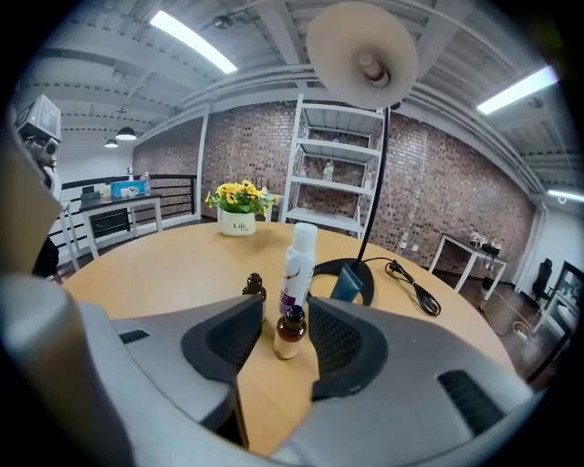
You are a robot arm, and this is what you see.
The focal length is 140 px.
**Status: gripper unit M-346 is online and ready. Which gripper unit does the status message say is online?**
The status message says unit M-346 is online.

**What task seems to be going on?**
Picking up a small bottle

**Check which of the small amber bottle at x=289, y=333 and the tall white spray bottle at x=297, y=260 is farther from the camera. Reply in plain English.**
The tall white spray bottle.

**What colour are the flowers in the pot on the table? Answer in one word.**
Yellow

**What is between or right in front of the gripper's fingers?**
A small brown bottle with a dark cap is between the tips of the gripper's fingers.

